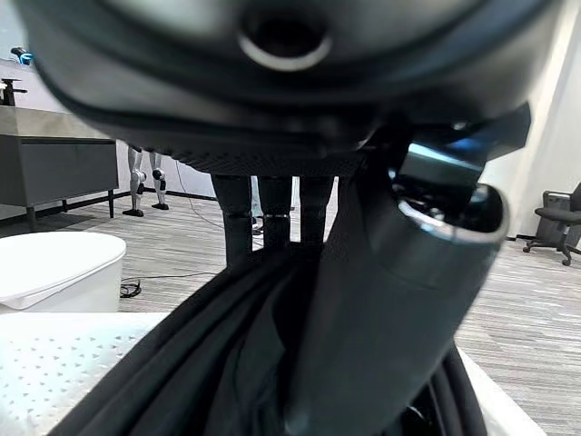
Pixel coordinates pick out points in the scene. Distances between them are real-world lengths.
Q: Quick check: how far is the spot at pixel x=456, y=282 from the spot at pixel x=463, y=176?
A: 2.7 cm
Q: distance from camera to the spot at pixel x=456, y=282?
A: 6.2 cm
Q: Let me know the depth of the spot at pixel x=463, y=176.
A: 7.0 cm
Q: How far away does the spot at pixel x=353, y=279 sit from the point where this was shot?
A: 6.8 cm
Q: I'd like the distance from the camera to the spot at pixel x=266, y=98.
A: 6.0 cm
